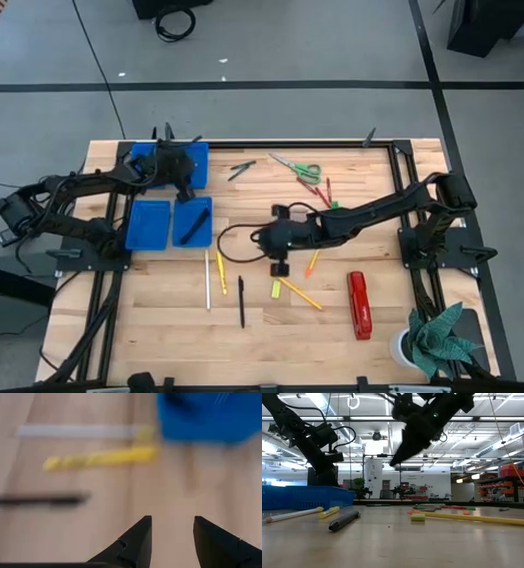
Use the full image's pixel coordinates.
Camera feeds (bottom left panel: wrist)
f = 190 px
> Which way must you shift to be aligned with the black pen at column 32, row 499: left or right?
left
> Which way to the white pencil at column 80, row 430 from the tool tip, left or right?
left
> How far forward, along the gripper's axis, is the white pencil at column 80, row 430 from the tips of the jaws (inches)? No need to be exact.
6
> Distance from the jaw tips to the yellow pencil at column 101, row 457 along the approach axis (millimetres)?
137
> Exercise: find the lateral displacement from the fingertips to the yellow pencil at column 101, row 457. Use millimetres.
80 left
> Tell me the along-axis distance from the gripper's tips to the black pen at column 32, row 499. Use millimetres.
90
